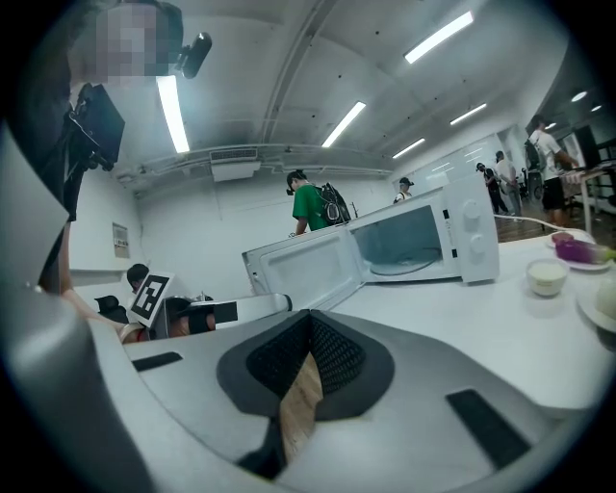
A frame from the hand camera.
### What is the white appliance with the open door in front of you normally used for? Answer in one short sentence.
It is a microwave, normally used for heating or cooking food.

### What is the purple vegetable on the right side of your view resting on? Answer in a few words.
On a white plate

### Which has the lower depth value, the turntable plate near 405,265 or the surface at 275,120?
the turntable plate near 405,265

### The surface at 337,153 or the surface at 222,132, which one's closer?
the surface at 222,132

### How far off is the surface at 281,130 from whoever took this picture? Answer in meters.
2.61 m

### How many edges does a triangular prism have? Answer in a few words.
Nine edges

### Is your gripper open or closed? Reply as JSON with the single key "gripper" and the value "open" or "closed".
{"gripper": "open"}

